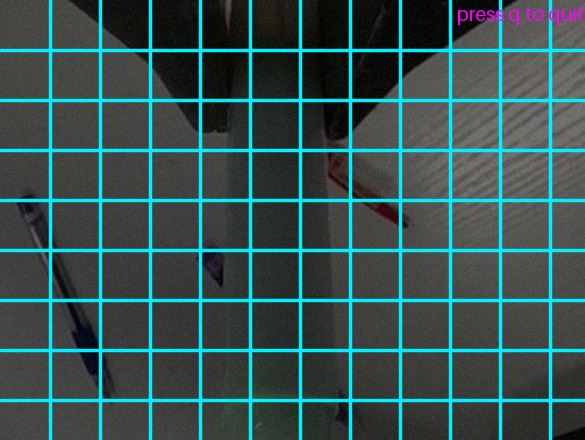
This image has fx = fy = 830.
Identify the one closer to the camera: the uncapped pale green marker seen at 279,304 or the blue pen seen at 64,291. uncapped pale green marker
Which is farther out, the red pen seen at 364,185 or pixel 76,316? pixel 76,316
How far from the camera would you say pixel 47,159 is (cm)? 40.9
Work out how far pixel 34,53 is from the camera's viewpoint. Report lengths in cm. 37.9
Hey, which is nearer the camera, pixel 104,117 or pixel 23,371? pixel 104,117
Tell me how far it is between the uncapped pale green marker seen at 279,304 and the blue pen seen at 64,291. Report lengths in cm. 36.9
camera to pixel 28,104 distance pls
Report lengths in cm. 39.6
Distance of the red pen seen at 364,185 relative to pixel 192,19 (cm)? 26.6
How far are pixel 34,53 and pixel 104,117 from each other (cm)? 4.4
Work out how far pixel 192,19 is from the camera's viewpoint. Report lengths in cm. 9.0
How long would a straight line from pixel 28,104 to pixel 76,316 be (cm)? 12.8
